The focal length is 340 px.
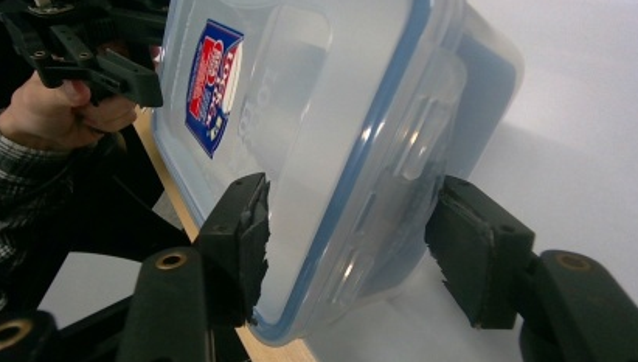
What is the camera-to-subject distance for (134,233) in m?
0.456

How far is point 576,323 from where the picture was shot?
0.163 feet

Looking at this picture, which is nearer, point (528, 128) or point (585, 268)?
point (585, 268)

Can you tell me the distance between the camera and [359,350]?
0.509 ft

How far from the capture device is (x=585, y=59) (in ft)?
0.459

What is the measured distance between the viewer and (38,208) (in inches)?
13.23

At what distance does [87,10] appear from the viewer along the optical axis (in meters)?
0.236

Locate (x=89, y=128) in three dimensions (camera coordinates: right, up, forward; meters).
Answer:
(-0.200, 0.046, 0.291)

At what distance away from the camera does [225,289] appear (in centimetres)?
7.1

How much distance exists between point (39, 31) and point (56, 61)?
0.035 meters

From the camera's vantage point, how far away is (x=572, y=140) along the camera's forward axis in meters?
0.133

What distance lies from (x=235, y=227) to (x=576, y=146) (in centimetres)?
13.5

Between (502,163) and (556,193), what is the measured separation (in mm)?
24

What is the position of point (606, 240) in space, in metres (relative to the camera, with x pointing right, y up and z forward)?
(0.100, -0.021, 0.116)

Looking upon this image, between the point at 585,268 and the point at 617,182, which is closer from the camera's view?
the point at 585,268

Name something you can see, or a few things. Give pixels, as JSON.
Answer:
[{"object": "container", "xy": [317, 126]}]

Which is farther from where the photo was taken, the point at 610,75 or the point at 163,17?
the point at 163,17

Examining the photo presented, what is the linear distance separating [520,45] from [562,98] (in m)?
0.036
